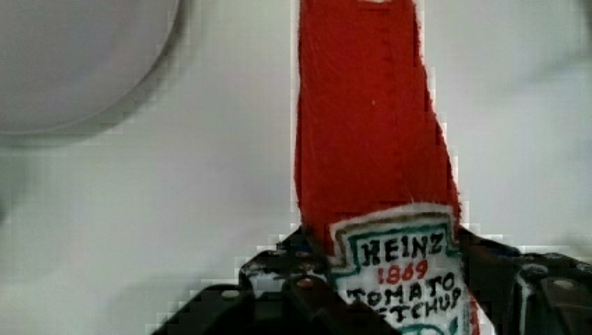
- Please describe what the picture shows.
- A red, fabric-like ketchup bottle bearing a Heinz label is positioned between the dark fingers of a gripper above a pale surface, with part of a round white object at the upper left.
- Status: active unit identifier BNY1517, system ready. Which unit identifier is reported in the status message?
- BNY1517
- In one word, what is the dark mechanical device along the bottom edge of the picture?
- Gripper
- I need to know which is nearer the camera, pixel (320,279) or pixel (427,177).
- pixel (320,279)
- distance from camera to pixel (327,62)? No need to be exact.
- 14 cm
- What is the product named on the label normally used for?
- Flavouring food
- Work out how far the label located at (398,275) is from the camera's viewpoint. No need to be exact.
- 13 cm
